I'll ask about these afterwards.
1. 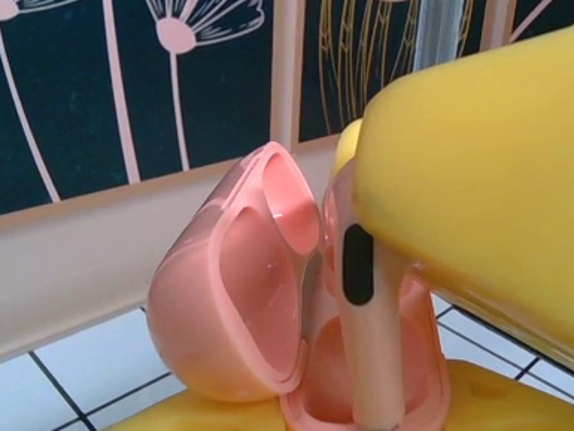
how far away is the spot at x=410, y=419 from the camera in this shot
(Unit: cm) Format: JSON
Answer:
{"result_cm": 7.0}
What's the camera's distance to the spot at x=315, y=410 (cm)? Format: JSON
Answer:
{"result_cm": 7.6}
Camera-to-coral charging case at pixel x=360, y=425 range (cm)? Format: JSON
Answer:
{"result_cm": 7.0}
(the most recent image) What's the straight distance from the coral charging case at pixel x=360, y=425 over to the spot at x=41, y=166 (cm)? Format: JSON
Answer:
{"result_cm": 49.4}
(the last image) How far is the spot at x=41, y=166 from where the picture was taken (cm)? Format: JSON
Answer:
{"result_cm": 51.2}
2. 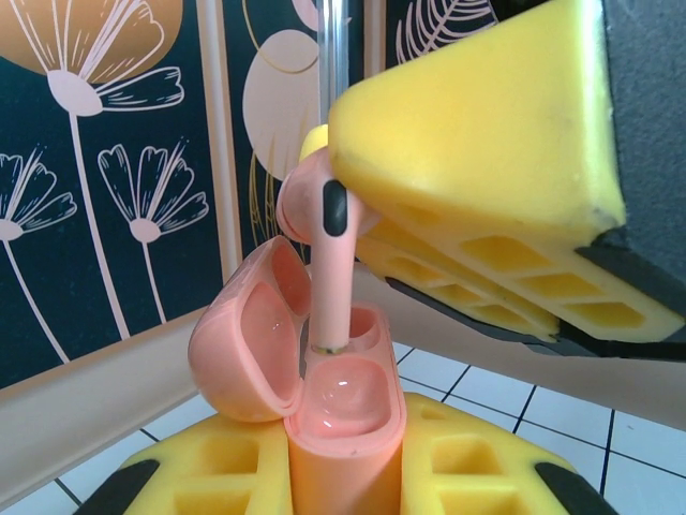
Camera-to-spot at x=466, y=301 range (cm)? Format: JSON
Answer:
{"result_cm": 9.0}
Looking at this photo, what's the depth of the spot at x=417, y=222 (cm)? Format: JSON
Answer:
{"result_cm": 6.4}
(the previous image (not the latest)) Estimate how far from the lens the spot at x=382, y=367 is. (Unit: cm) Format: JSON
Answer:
{"result_cm": 6.8}
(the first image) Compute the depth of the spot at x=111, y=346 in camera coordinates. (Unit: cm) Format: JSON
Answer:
{"result_cm": 53.5}
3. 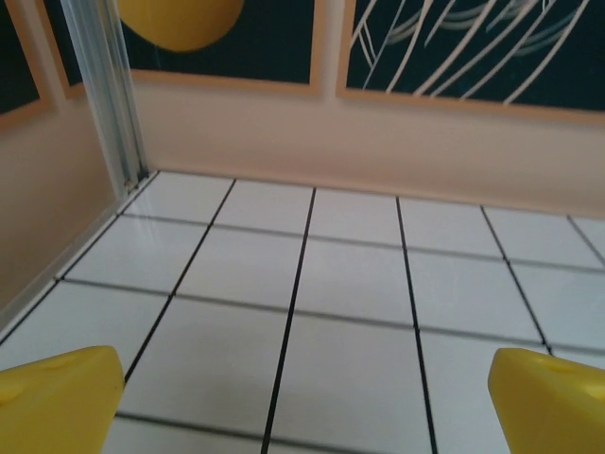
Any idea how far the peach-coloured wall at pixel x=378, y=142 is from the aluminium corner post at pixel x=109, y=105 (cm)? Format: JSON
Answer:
{"result_cm": 32.8}
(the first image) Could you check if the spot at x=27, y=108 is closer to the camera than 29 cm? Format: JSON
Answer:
{"result": false}
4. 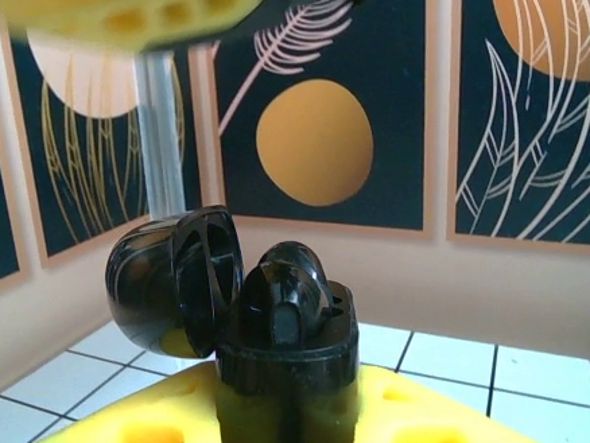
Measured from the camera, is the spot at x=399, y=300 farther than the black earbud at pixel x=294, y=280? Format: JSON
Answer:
{"result": true}
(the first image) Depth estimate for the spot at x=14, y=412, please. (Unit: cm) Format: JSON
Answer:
{"result_cm": 46.6}
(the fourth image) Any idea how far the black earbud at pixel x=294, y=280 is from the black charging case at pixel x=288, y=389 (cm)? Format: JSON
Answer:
{"result_cm": 1.4}
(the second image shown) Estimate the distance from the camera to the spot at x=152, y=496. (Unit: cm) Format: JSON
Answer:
{"result_cm": 5.6}
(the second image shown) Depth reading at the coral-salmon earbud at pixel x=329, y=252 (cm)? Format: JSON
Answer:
{"result_cm": 6.6}
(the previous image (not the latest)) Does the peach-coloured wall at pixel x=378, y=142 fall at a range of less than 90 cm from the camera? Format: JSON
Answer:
{"result": true}
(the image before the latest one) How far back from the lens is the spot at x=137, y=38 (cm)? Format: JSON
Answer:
{"result_cm": 42.5}
